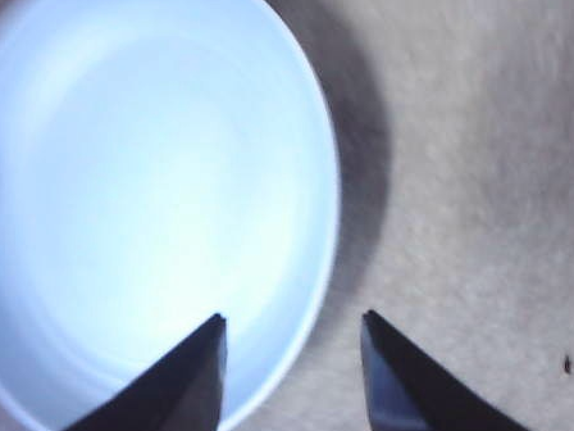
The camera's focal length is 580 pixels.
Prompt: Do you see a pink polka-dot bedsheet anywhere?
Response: no

Prompt: please estimate depth for point <132, 96>
Response: The camera sees point <132, 96> at a depth of 25.8 cm.

Prompt: Work out how far point <386, 240> is from the camera's viewpoint.
Response: The scene depth at point <386, 240> is 20.7 cm.

